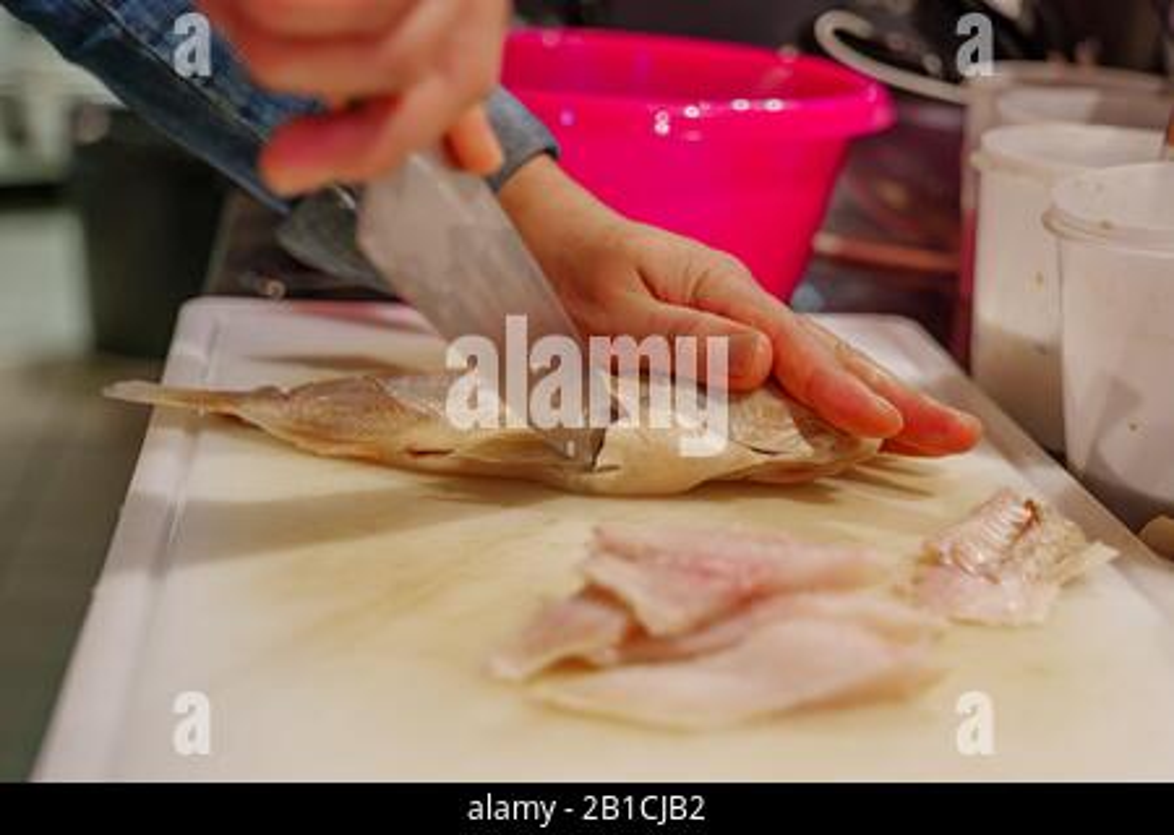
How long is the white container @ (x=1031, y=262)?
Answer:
About 14.4 cm
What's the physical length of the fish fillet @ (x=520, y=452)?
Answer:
About 34.4 cm
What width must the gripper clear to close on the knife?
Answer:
About 5.1 cm
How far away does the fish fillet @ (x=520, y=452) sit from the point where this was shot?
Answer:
About 108.9 cm
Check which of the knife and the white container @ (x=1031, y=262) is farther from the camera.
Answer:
The white container
